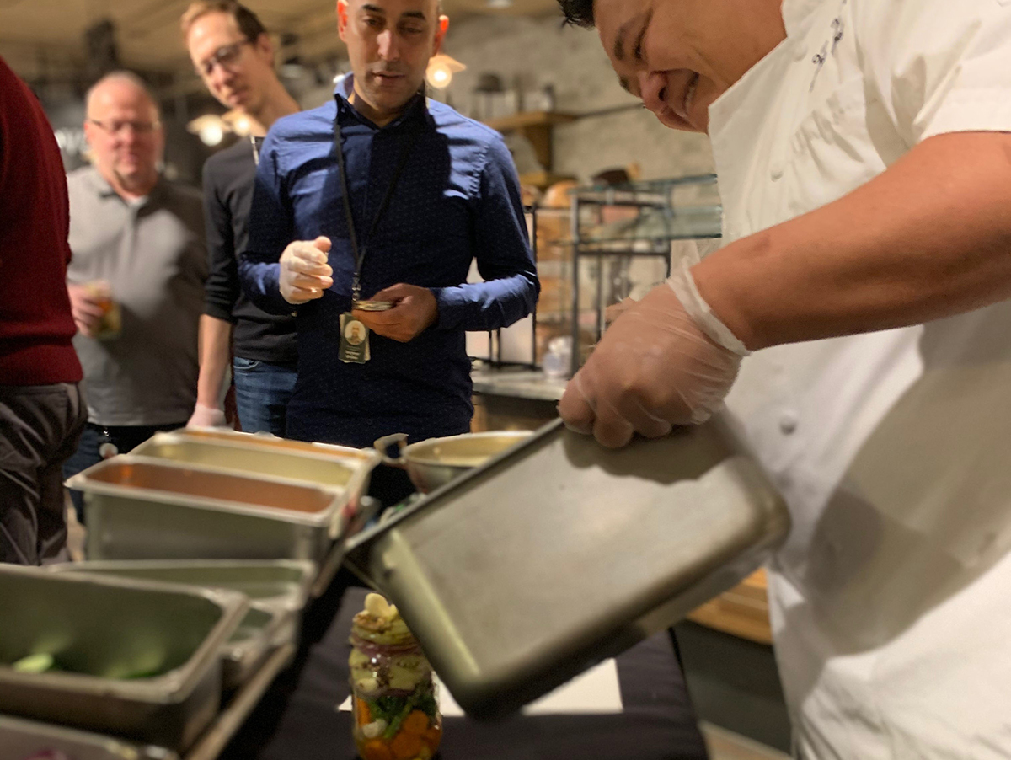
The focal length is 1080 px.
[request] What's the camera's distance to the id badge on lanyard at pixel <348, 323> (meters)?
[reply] 1.986 meters, roughly.
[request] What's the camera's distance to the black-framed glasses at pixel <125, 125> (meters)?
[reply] 2.027 meters, roughly.
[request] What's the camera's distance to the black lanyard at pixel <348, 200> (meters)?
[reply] 1.952 meters, roughly.
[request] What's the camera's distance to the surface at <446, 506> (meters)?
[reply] 1.586 meters, roughly.
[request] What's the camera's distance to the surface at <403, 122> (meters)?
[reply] 1.973 meters, roughly.
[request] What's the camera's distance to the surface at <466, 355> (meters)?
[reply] 2.106 meters, roughly.
